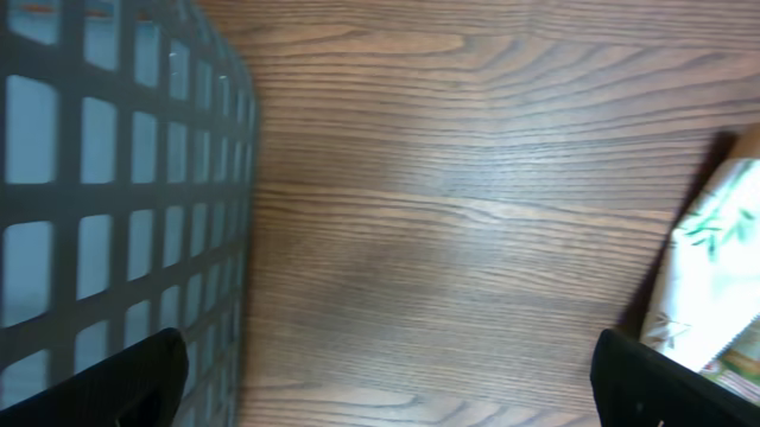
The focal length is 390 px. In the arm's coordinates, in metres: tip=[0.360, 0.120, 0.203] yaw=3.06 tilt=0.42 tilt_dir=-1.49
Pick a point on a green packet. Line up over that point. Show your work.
Green packet: at (732, 371)
Going straight down, the gripper lands at: (399, 245)
Gap right in the image ≈ 0.231 m
Gap up in the image ≈ -0.080 m
Image right, in the arm's axes = (cos(yaw), sin(yaw)) = (cos(3.06), sin(3.06)) = (-0.997, 0.082)
Image up, in the arm's axes = (-sin(yaw), cos(yaw)) = (-0.082, -0.997)
Move = gap right × image right + gap up × image up = 0.231 × (-0.997, 0.082) + (-0.080) × (-0.082, -0.997) = (-0.224, 0.099) m
Goal = tip + move = (0.360, 0.120) + (-0.224, 0.099) = (0.136, 0.219) m
Distance to move = √((-0.224)² + 0.099²) = 0.245 m
Lined up to begin with (within 0.02 m)? 0.245 ≥ 0.02, so no
